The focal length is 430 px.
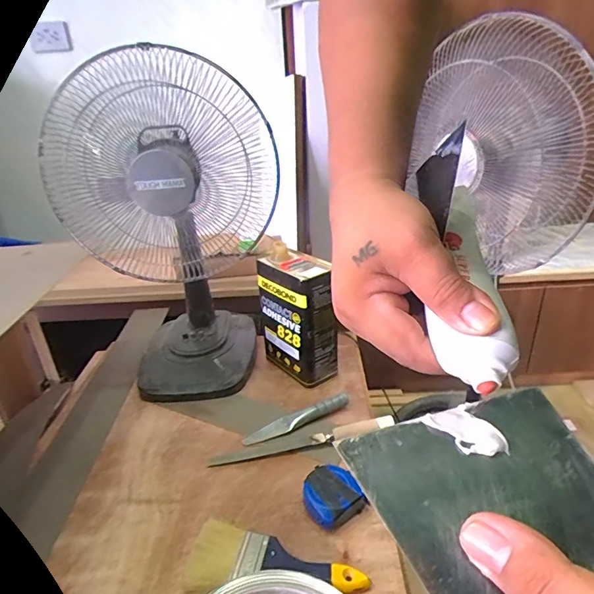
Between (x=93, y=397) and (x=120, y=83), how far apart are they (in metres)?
0.588

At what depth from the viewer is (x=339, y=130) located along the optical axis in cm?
28.9

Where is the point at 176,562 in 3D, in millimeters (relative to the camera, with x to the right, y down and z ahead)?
(-157, 348, 562)

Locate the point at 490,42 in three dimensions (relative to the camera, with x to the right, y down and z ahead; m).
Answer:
(0.305, -0.401, 0.675)

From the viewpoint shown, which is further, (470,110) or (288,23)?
(288,23)

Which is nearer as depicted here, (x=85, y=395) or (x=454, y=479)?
(x=454, y=479)

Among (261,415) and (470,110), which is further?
(261,415)

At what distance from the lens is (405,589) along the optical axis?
1.701 ft

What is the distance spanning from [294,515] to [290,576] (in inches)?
10.69

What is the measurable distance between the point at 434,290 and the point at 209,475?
582 millimetres

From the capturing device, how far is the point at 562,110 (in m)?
0.746

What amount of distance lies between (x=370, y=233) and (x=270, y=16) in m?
1.172

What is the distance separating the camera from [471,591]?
151 mm

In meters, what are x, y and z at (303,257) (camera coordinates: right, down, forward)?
(0.012, -0.078, 0.855)

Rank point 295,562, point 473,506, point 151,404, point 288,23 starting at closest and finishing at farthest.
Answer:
point 473,506 → point 295,562 → point 151,404 → point 288,23

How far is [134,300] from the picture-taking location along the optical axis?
1240 mm

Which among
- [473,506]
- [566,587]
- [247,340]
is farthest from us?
[247,340]

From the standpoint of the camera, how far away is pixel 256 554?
550mm

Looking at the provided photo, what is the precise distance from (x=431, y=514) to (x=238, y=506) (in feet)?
1.745

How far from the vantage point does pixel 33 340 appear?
48.72 inches

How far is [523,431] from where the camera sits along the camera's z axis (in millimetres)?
201

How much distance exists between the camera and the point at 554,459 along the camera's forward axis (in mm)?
190

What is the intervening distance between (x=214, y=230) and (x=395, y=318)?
676mm
